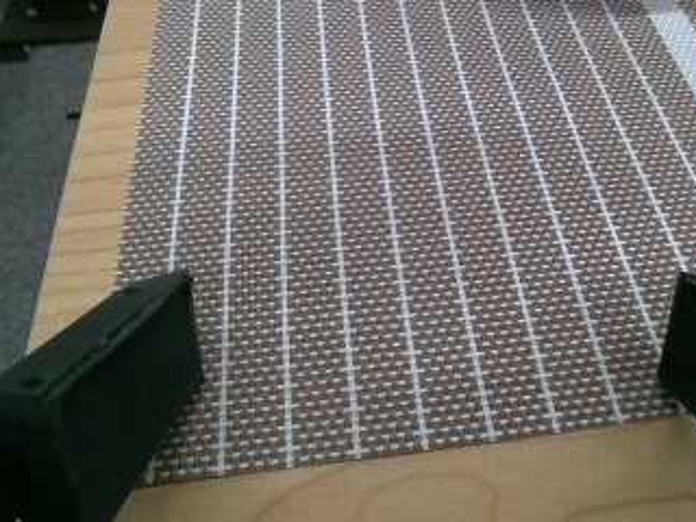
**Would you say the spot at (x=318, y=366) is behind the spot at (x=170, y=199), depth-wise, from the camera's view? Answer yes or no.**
No.

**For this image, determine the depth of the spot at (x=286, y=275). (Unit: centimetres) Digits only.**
10.8

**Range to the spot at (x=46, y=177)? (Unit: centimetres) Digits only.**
97.7

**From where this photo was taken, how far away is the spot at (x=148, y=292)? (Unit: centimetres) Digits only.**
8.1

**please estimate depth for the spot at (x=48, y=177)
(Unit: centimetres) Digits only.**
97.7

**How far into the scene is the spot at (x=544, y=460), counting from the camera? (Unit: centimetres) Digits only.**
8.6

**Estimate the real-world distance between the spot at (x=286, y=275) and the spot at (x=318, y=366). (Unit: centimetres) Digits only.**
2.3

